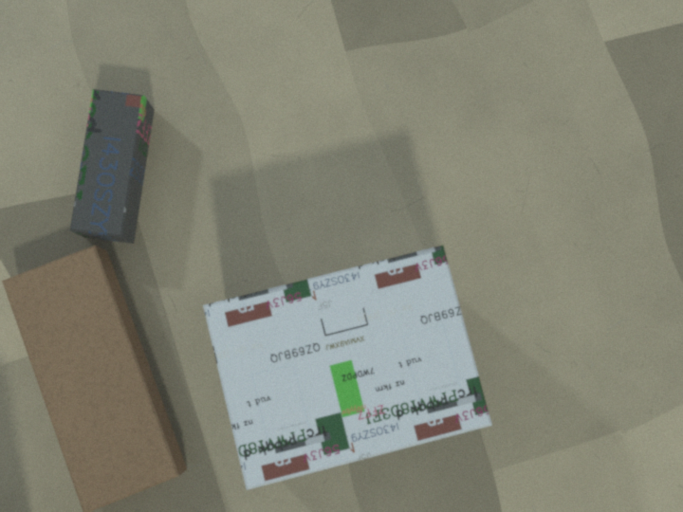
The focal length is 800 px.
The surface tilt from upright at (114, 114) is 90 degrees.
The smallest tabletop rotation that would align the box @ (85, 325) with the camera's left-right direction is 68 degrees.
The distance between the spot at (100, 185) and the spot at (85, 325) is 2.2 inches.
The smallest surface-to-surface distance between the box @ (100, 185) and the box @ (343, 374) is 2.0 inches.
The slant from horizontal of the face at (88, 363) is 0 degrees.
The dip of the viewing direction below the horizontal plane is 83 degrees.
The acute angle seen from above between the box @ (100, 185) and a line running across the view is 83 degrees.
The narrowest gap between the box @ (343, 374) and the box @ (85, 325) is 1.2 inches.
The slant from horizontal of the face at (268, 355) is 0 degrees.
